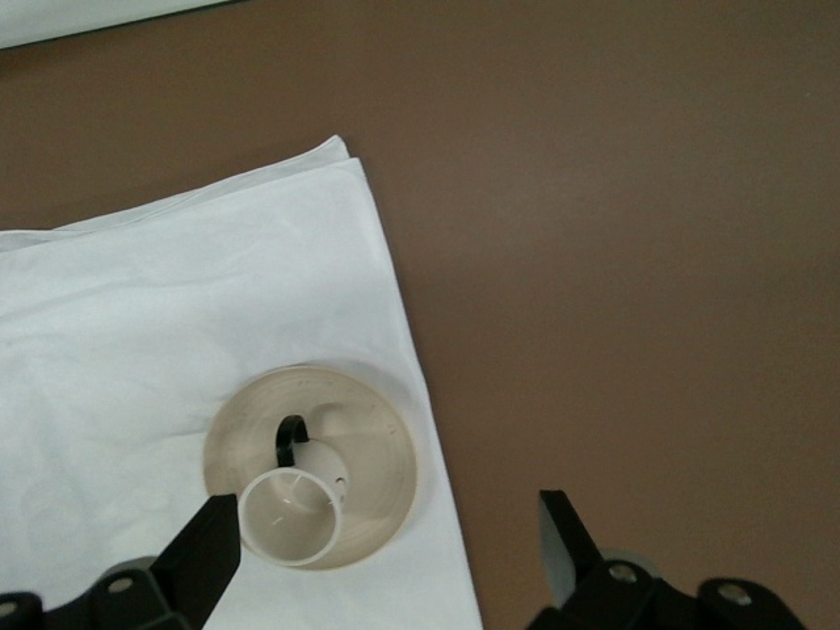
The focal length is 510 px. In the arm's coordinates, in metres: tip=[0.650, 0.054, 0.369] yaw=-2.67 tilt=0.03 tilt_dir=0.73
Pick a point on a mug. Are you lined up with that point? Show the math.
Mug: pixel (290, 519)
Where the gripper would land: (420, 329)
Offset right in the image ≈ -0.146 m
Offset up in the image ≈ -0.209 m
Image right, in the arm's axes = (cos(yaw), sin(yaw)) = (cos(-2.67), sin(-2.67)) = (-0.891, -0.454)
Image up, in the arm's axes = (-sin(yaw), cos(yaw)) = (0.454, -0.891)
Move = offset right * image right + offset up * image up = -0.146 * (-0.891, -0.454) + (-0.209) * (0.454, -0.891) = (0.035, 0.253) m
New position = tip + move = (0.650, 0.054) + (0.035, 0.253) = (0.685, 0.307) m
Distance to move = sqrt(0.035^2 + 0.253^2) = 0.255 m
Lined up (within 0.02 m)? 0.255 >= 0.02, so no
